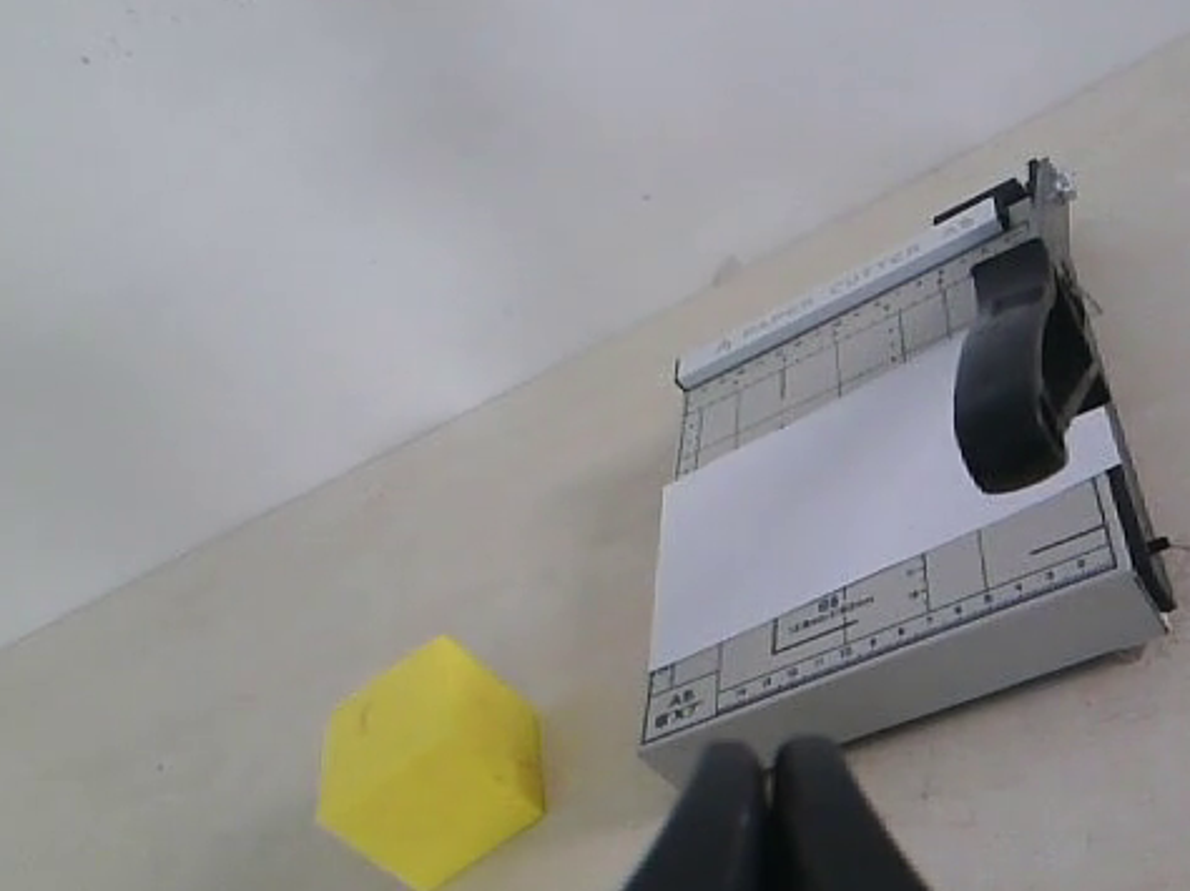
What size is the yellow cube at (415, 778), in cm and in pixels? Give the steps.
Real span ≈ 8.9 cm
Endpoints: (337, 834), (525, 700)
Apparent span = √((525 − 337)² + (834 − 700)²) = 231 px
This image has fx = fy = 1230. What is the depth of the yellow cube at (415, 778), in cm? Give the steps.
Depth = focal length × real span / apparent span = 1230 × 8.9 / 231 = 47.4 cm
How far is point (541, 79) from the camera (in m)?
0.641
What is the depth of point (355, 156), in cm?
67.7
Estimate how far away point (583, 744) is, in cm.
50.7
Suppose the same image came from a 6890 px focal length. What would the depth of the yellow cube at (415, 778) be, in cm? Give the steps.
Depth = focal length × real span / apparent span = 6890 × 8.9 / 231 = 265.5 cm
